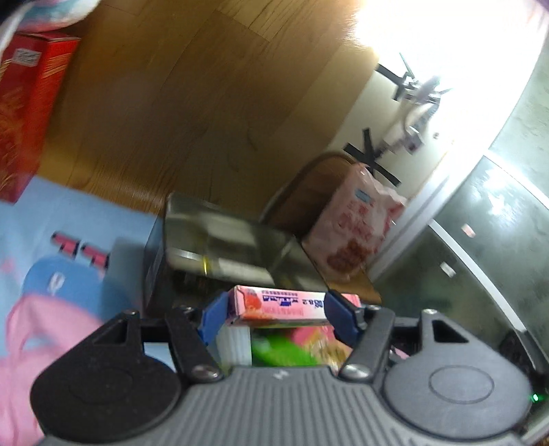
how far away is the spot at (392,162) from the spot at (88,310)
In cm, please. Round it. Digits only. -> 61
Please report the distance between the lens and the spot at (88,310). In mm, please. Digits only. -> 174
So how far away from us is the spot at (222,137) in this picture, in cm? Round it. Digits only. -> 34
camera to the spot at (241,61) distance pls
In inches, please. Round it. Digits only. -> 11
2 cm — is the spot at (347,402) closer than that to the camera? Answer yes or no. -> No
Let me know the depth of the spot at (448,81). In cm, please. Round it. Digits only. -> 42
